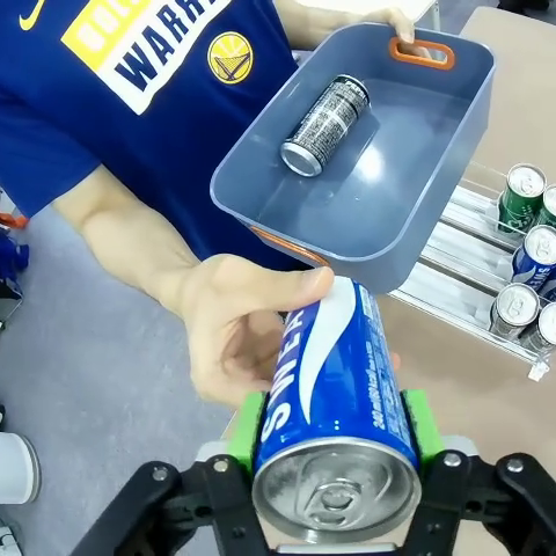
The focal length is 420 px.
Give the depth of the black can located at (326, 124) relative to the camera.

422 mm or so.

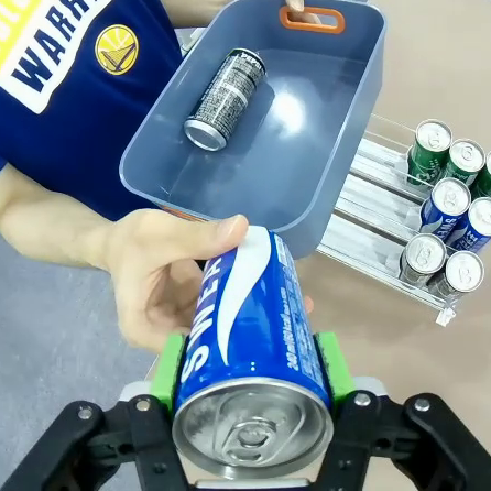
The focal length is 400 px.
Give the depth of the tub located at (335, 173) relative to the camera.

354 mm or so.

